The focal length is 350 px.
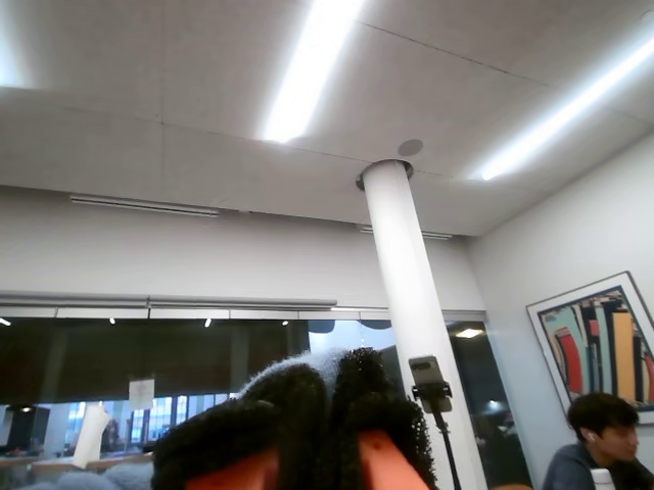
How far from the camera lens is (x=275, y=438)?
0.273ft

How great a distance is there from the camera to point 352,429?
0.088 m

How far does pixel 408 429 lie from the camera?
93mm

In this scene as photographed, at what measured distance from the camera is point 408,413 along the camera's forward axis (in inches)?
3.68

